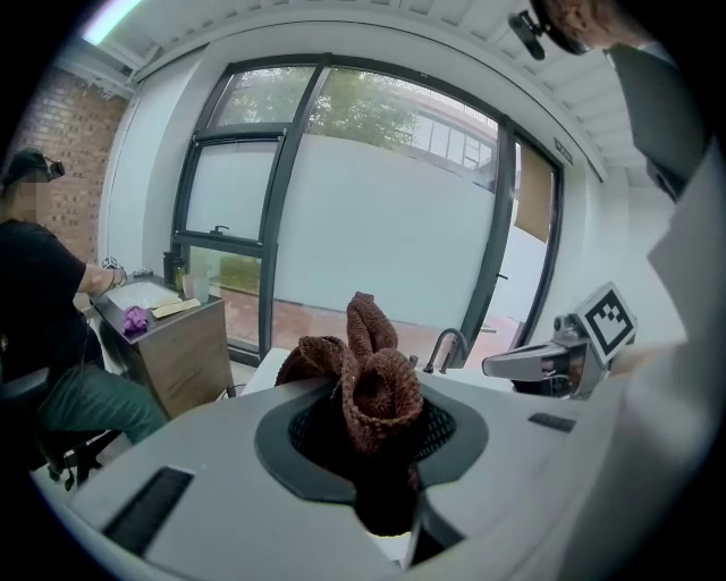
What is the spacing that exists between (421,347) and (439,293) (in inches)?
19.02

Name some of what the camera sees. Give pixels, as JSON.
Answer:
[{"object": "cloth", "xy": [366, 379]}]

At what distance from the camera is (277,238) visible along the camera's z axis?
42.20 inches

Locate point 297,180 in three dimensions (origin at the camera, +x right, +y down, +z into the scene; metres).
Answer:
(-0.440, -0.735, 0.997)

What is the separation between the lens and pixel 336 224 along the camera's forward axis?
1.09 metres

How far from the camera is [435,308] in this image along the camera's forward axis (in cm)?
126.8

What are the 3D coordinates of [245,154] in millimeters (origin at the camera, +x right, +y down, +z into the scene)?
(-853, -983, 903)

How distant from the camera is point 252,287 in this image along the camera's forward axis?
3.788 ft

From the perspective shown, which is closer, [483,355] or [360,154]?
[360,154]

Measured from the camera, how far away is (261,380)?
1.834 ft

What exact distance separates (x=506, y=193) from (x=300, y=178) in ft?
5.03

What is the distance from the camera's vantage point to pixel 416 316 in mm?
1278

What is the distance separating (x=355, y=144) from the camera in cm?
94.9

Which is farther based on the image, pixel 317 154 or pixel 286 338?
pixel 286 338

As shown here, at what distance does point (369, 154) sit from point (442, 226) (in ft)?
2.31

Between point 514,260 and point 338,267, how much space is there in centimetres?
145.5

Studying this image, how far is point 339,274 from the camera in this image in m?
1.17
